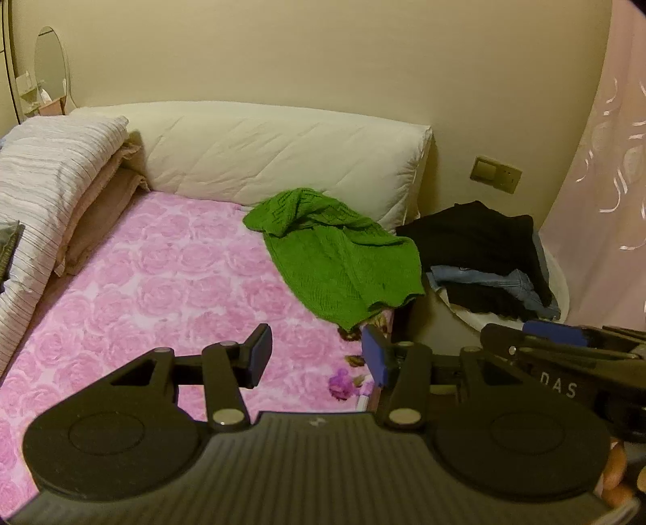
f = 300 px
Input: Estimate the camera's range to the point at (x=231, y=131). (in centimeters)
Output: 75.6 cm
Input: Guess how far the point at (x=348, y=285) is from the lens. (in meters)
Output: 0.667 m
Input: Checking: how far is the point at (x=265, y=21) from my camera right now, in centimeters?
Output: 67.0 cm
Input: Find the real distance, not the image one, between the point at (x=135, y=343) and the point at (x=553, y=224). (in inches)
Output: 50.8 in
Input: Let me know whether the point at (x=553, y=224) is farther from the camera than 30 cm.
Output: yep
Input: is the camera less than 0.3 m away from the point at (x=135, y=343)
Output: nope
